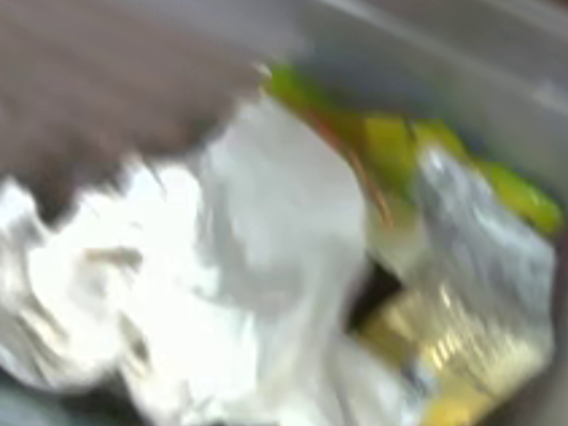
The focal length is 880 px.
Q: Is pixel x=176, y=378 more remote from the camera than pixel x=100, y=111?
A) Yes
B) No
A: B
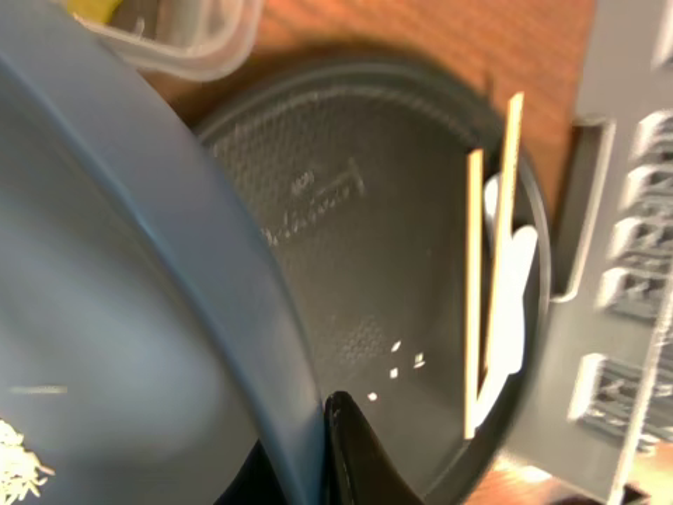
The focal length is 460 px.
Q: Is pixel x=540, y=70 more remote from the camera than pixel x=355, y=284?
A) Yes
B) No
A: A
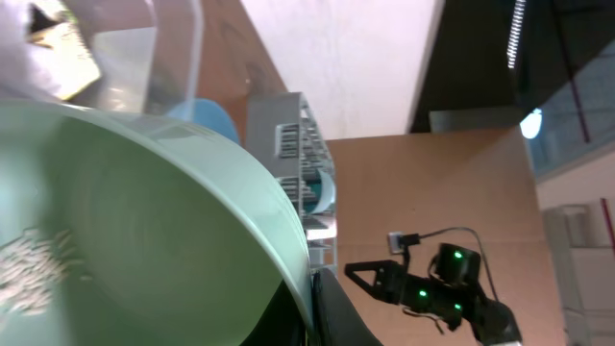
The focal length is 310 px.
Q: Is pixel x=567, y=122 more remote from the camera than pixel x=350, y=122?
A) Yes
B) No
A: A
